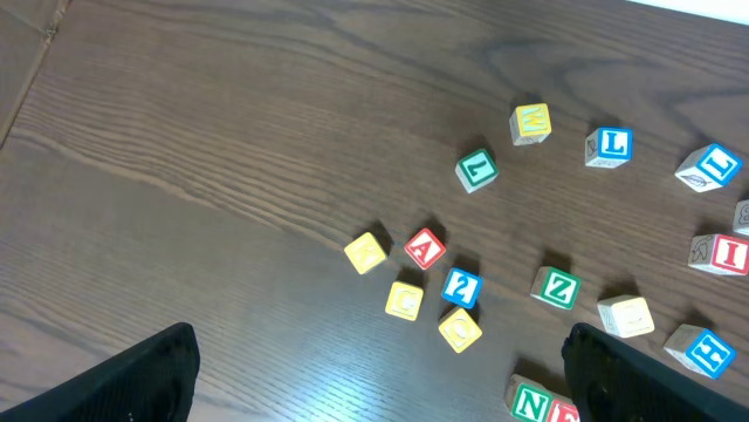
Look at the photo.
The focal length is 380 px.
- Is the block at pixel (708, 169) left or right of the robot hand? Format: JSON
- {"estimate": "right"}
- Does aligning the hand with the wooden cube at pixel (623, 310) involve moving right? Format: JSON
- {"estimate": true}
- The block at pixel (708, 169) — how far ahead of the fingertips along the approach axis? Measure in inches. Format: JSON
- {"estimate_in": 10.0}
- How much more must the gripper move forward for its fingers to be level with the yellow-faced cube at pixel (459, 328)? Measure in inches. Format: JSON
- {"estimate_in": 7.6}
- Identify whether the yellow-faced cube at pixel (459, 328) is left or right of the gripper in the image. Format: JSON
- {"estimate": "right"}
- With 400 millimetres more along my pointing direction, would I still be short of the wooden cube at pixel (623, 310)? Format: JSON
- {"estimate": false}
